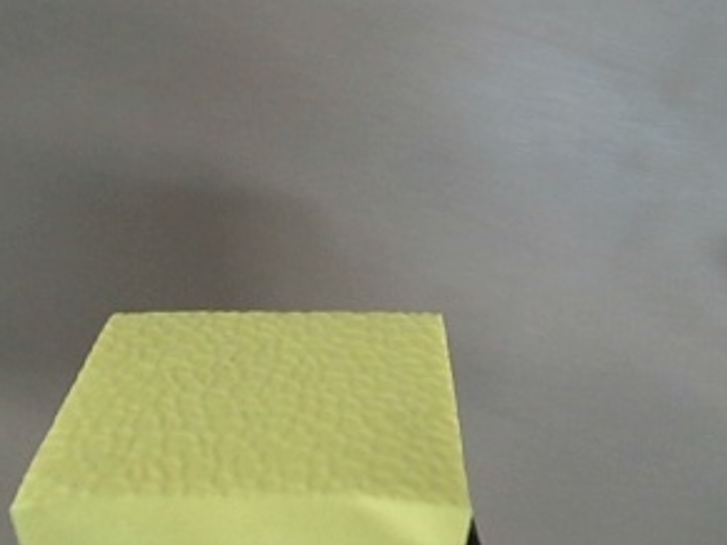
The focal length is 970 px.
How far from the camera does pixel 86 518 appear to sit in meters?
0.12

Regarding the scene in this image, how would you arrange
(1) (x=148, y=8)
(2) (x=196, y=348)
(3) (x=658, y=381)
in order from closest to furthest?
(2) (x=196, y=348), (1) (x=148, y=8), (3) (x=658, y=381)

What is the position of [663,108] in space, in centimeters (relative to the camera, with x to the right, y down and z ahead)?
(8.3, -4.6, 26.8)

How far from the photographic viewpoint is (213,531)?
12.4 centimetres

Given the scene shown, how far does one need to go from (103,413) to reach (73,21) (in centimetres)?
15.7

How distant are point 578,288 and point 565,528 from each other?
0.07 meters

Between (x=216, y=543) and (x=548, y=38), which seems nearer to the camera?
(x=216, y=543)

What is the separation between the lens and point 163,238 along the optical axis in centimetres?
27.6

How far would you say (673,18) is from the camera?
0.26 metres

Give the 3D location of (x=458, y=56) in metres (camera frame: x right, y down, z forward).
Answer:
(0.026, -0.060, 0.266)

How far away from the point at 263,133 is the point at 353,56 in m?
0.03

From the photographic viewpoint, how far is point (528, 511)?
29.4 cm

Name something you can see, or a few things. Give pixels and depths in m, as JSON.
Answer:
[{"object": "yellow block", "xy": [256, 513], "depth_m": 0.123}]

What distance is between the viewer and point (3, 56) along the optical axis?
0.27 metres

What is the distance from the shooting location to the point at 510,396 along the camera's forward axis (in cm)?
28.7

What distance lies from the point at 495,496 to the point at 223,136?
0.13 m

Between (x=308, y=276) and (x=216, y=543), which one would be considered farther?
(x=308, y=276)

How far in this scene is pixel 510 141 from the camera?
0.888 feet
